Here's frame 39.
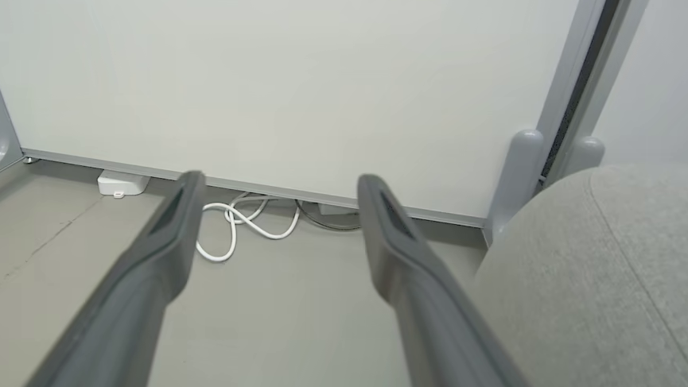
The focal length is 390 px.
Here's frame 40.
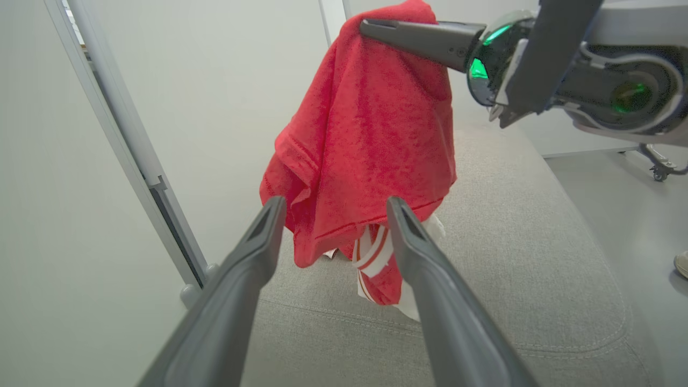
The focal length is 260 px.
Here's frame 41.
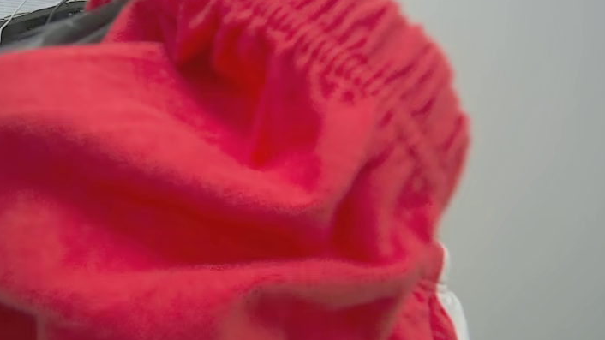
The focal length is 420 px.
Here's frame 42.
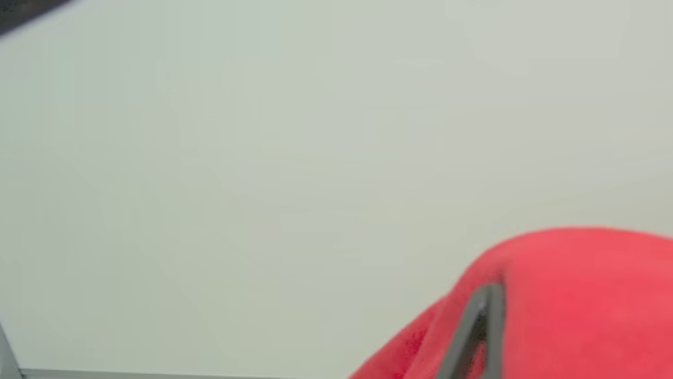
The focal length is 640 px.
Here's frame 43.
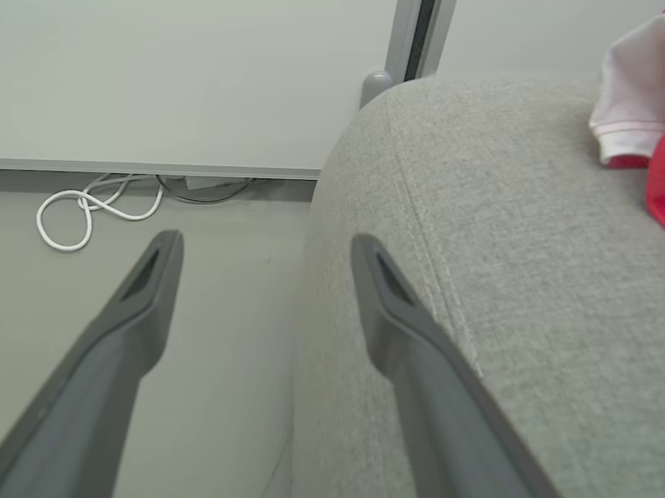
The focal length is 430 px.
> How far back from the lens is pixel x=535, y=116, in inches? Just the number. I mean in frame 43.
9.1
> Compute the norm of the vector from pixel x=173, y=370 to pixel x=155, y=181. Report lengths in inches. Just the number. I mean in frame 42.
10.9
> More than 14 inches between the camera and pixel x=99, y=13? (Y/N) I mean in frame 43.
Y
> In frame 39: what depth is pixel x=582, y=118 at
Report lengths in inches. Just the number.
22.2
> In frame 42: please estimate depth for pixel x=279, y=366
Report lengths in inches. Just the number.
34.4
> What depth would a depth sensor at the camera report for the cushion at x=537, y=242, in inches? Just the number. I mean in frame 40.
12.8
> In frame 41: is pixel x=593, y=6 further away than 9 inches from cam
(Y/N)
Y
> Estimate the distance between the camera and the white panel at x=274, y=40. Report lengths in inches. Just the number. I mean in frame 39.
21.5
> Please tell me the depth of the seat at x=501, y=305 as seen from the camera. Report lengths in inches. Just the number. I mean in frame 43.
5.8
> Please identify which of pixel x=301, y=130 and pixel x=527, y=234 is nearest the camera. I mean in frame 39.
pixel x=527, y=234
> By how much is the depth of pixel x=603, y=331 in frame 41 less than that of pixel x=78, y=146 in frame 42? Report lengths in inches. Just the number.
9.4
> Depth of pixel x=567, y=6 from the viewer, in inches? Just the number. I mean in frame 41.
21.9
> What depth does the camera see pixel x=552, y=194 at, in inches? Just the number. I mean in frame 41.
23.6
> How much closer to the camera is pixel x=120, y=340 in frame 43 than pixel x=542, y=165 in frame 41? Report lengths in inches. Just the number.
20.8
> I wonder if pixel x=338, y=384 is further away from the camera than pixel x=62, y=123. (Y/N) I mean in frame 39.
N
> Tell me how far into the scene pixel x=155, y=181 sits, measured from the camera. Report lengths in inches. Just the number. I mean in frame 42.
32.6
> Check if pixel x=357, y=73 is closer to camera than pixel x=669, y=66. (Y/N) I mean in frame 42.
N
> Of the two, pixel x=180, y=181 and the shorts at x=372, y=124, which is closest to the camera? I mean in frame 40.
shorts at x=372, y=124
